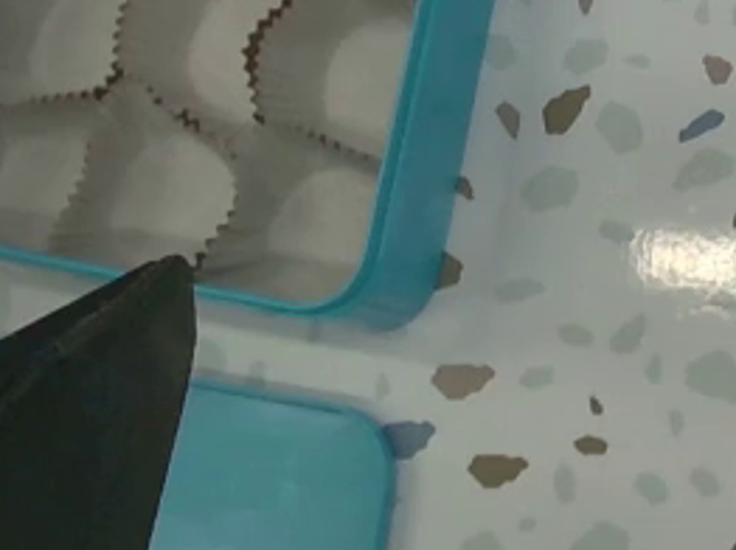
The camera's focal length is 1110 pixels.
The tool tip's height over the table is 21 cm.
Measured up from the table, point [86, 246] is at 2 cm.
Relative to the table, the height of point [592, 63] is 0 cm.
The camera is 35 cm above the table.
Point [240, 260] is 2 cm above the table.
